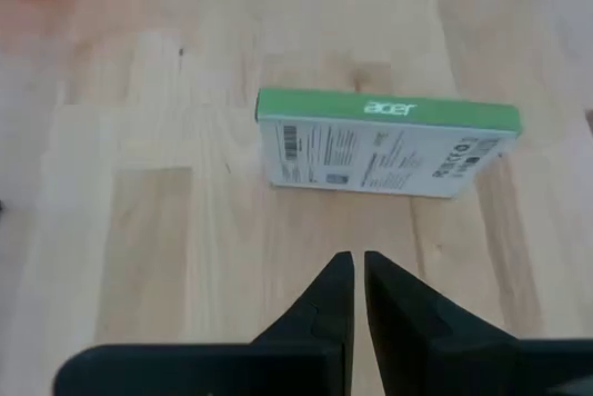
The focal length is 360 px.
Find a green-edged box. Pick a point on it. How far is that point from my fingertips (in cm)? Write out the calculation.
Where the fingertips would meet: pixel (356, 263), depth ~ 11.0 cm
Green-edged box: pixel (384, 145), depth ~ 16.6 cm
Forward = object depth - fingertip depth = 16.6 - 11.0 = 5.6 cm
Right of the fingertips ~ 1.8 cm
Down from the fingertips ~ -4.4 cm
Total distance = sqrt(forward**2 + right**2 + down**2) = sqrt(5.6**2 + 1.8**2 + (-4.4)**2) = 7.3 cm
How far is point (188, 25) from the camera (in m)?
0.262
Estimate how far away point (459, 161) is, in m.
0.177
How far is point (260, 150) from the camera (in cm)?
23.2
